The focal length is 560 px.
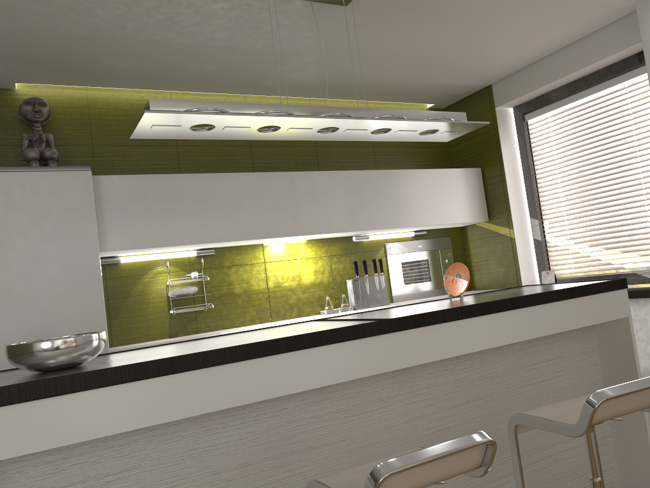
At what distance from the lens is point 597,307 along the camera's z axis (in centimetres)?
275

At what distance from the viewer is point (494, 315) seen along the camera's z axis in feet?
7.98

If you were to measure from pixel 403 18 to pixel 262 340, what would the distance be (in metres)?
1.99

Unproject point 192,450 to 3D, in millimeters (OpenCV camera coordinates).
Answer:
(-463, 723, 1969)

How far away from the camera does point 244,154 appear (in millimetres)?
3942

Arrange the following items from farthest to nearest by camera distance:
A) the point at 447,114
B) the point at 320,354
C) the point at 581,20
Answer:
the point at 581,20, the point at 447,114, the point at 320,354

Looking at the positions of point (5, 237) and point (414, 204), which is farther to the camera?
point (414, 204)

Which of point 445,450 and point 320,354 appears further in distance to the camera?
point 320,354

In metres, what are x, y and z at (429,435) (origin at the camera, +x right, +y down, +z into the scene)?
(0.45, 0.83, 2.44)

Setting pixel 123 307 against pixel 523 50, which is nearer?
pixel 123 307

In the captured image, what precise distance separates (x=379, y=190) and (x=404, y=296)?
91cm

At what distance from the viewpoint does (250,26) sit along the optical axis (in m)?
2.91

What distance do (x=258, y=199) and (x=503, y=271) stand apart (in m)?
2.07

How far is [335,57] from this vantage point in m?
3.46

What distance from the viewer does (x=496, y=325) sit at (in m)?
2.43

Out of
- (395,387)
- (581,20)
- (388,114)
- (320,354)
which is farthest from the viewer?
(581,20)

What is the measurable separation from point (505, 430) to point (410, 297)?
1.86 meters

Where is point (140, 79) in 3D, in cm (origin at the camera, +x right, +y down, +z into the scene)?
(-112, -99, 341)

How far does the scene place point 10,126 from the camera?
129 inches

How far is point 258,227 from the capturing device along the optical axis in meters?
3.57

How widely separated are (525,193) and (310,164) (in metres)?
1.72

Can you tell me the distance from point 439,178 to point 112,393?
318 cm

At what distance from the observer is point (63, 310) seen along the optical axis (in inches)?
113
